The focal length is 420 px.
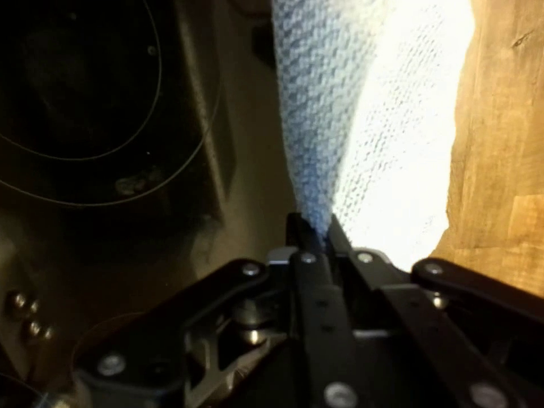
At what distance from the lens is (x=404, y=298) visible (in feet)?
0.339

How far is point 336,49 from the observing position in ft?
0.451

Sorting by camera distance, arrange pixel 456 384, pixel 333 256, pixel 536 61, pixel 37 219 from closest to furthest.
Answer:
pixel 456 384 < pixel 333 256 < pixel 37 219 < pixel 536 61

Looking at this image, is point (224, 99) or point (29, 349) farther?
point (29, 349)

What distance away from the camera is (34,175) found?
11.91 inches

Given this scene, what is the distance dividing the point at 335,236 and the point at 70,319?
33.7 centimetres

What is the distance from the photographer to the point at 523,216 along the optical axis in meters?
1.318

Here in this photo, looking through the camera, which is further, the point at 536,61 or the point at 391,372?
the point at 536,61

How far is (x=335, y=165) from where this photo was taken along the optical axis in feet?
0.486

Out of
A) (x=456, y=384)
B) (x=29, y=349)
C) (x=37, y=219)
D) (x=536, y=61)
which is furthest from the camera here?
(x=536, y=61)

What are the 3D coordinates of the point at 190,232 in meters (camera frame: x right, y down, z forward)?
(-0.064, 0.022, 0.325)

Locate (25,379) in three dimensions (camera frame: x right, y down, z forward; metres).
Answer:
(-0.275, 0.197, 0.446)

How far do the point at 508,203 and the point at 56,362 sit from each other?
1.284 meters

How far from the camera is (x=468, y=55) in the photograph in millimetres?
1086

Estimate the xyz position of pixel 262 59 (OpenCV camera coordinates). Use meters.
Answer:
(-0.006, -0.088, 0.253)

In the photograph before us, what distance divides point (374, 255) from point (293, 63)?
69 mm

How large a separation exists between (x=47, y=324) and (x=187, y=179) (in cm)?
23.3

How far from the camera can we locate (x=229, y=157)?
28.9 cm

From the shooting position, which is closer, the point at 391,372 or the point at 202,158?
the point at 391,372

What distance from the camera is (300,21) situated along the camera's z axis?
13.6cm

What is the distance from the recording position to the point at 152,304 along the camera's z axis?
0.372 metres
